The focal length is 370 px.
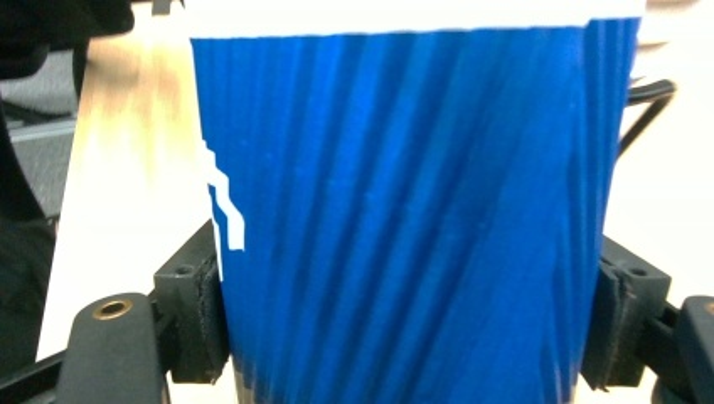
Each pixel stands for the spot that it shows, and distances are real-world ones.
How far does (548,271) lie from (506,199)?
0.014 meters

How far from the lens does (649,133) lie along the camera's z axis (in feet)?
1.042

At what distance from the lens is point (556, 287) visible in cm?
5.3

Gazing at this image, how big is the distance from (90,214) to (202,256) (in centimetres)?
21.6

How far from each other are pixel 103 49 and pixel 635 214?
0.483 metres

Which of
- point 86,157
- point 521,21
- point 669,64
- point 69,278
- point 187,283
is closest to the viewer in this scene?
point 521,21

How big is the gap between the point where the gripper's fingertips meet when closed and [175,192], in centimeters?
19.0

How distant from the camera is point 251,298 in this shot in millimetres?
62

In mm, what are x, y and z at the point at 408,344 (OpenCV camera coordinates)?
(8, 21, 55)

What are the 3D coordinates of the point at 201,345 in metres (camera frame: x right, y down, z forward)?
(-0.029, 0.027, 0.067)

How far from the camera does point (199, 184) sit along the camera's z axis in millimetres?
255

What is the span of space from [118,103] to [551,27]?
351mm

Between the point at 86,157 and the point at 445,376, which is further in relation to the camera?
the point at 86,157

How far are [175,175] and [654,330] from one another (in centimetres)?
26.9

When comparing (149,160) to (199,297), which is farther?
(149,160)

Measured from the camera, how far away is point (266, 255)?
57 millimetres

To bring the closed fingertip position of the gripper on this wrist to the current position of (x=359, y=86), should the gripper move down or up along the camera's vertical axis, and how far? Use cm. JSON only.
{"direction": "up", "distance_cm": 2.2}

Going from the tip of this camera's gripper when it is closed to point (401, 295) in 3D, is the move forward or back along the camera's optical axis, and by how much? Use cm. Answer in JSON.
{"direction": "back", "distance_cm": 5.9}

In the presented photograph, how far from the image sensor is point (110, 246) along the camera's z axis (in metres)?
0.219

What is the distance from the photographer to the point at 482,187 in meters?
0.047

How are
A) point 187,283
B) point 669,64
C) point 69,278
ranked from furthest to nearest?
point 669,64 → point 69,278 → point 187,283

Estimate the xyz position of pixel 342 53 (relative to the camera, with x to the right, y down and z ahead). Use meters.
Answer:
(-0.002, -0.018, 0.043)

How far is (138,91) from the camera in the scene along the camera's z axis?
317 millimetres

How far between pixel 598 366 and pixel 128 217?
0.254 metres

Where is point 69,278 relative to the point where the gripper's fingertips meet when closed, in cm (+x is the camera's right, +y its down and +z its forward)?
(-17.0, 3.4, 9.2)

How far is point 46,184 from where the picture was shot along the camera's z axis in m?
1.048

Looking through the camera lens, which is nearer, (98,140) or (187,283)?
(187,283)
